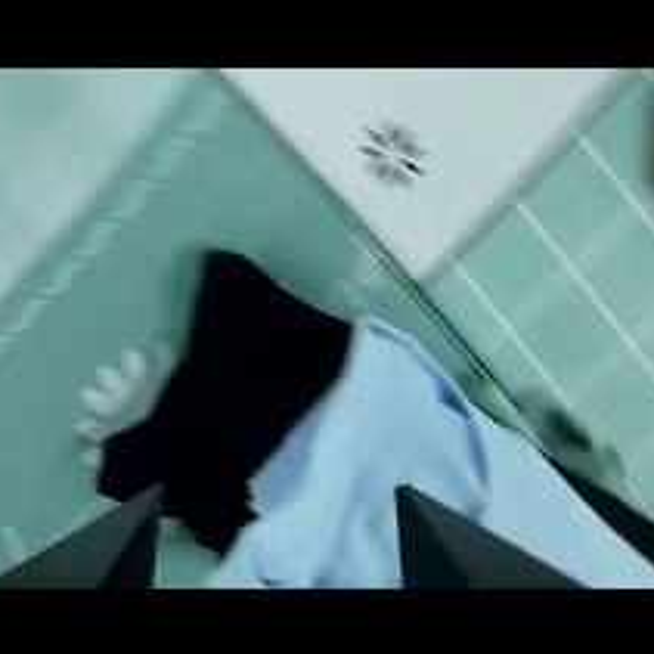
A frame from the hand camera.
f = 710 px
Input: distance from camera to pixel (38, 271)? Roughly is fine.
Output: It's about 45 centimeters away.
Input: So how far away from us is pixel (519, 413) in this picture? Roughly is fine.
Output: Somewhere near 46 centimeters.
Input: Depth reading at pixel (289, 525)? Roughly is fine.
Output: 43 centimeters.
